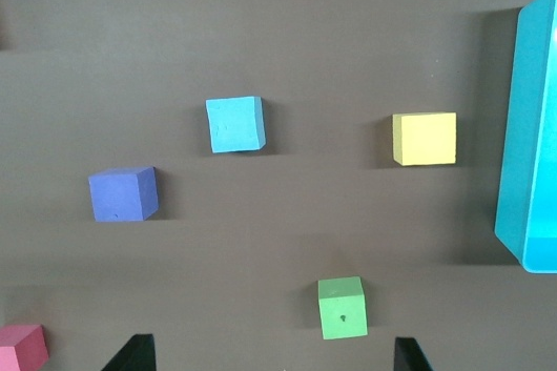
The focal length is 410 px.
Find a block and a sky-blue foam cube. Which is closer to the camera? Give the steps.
Block: pixel (9, 356), depth ≈ 55.8 cm
Sky-blue foam cube: pixel (235, 118), depth ≈ 48.4 cm
Compare the depths: 48.4 < 55.8
Closer: sky-blue foam cube
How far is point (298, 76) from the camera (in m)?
0.527
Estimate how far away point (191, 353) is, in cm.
62.1
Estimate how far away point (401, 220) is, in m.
0.565
